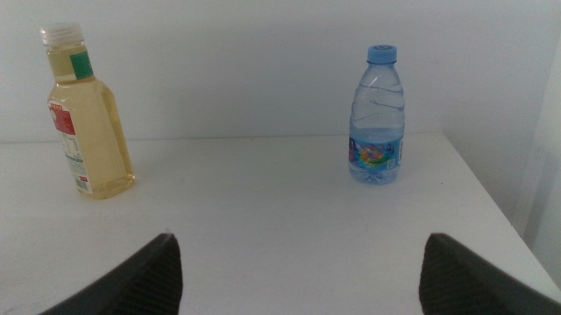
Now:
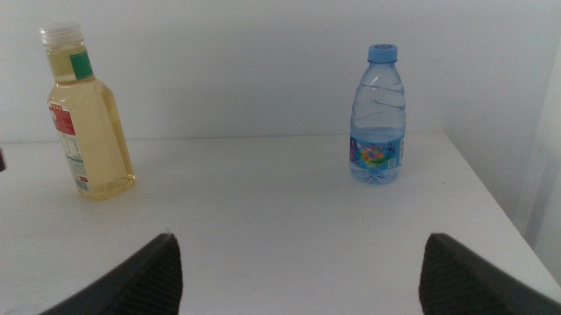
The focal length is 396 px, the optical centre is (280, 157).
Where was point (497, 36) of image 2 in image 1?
[496, 37]
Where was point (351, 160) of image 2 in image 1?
[351, 161]
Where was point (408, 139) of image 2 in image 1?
[407, 140]
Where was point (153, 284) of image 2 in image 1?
on the gripper
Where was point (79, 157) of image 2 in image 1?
[79, 156]
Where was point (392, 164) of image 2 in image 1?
[391, 164]
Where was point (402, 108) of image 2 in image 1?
[401, 108]
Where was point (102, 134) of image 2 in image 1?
[102, 134]
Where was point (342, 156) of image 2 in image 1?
[341, 156]
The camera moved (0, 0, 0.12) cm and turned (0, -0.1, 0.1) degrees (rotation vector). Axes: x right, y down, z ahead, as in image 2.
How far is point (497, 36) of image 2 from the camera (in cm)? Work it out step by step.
Match in image 1: (496, 37)
Lens distortion: small
Corrected for the turn = (496, 37) rotated by (0, 0.1, -0.1) degrees = (497, 37)
Shift in y = 37 - 36 = 1 px, too small to triangulate
Depth: about 55.8 cm
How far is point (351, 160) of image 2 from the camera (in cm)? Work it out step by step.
Match in image 1: (351, 161)
Lens distortion: small
Corrected for the turn = (351, 161) rotated by (0, 0.1, -0.1) degrees = (352, 161)
Shift in x = 352 - 351 = 1 px, too small to triangulate
Depth: about 50.0 cm
